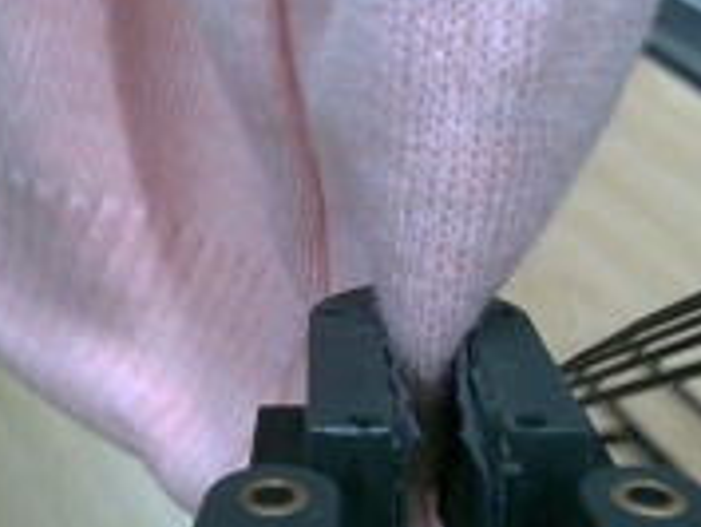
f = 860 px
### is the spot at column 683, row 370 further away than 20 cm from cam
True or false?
True

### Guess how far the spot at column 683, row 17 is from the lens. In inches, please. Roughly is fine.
62 in

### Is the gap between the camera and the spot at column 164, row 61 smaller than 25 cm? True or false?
True

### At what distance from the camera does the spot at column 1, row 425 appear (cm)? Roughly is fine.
34 cm

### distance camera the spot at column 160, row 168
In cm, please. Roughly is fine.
14 cm

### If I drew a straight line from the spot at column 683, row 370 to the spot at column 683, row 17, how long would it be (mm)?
1374 mm

